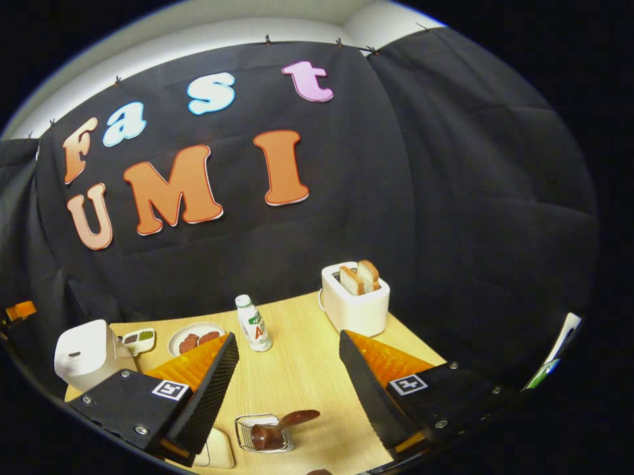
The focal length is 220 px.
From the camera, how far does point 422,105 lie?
616 millimetres

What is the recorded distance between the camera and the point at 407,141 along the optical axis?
784 millimetres

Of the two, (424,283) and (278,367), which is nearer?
(278,367)

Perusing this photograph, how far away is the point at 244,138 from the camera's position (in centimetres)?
64.3

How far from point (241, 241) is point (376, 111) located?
0.84 metres

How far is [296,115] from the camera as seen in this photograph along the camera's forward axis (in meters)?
0.67

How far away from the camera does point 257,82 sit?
0.59 meters

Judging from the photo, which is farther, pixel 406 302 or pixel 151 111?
pixel 406 302

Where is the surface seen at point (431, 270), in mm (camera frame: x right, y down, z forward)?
(549, 167, 892)

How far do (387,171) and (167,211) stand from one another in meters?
0.89

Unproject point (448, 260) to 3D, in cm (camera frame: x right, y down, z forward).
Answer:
(53.4, 9.7, 73.5)

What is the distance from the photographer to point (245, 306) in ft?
1.47

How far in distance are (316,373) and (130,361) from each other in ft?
1.77

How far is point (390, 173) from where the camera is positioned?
2.700 feet

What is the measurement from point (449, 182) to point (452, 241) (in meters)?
0.25

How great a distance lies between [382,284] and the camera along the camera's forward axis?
0.47 metres

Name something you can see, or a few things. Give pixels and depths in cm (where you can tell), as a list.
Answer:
- wire chopstick holder [263,433]
- wooden table [308,369]: 40.7 cm
- toaster [354,300]: 44.1 cm
- bottle [253,323]: 45.3 cm
